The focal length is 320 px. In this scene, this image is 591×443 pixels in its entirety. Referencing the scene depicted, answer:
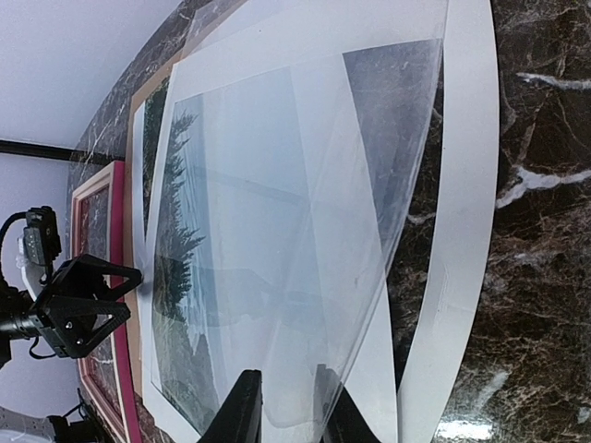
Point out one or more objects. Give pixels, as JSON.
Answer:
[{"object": "clear sheet", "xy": [305, 185]}]

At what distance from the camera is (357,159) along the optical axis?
154 mm

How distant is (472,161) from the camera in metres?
0.118

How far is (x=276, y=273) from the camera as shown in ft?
0.610

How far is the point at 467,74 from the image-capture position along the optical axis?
0.385 ft

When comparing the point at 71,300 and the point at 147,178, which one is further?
the point at 147,178

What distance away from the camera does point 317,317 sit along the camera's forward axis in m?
0.165

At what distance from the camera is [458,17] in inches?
4.63

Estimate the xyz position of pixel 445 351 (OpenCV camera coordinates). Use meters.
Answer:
(0.070, 0.057, 0.120)

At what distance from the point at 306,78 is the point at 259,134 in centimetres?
4.9

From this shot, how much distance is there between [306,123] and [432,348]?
5.38 inches

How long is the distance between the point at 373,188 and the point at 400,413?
4.43 inches

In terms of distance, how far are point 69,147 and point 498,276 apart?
3.387 feet

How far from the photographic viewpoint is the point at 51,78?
46.1 cm

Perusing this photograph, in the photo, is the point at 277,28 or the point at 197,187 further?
the point at 197,187

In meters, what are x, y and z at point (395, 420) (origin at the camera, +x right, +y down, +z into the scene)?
(0.054, 0.098, 0.129)

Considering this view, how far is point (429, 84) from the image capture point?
0.129 metres
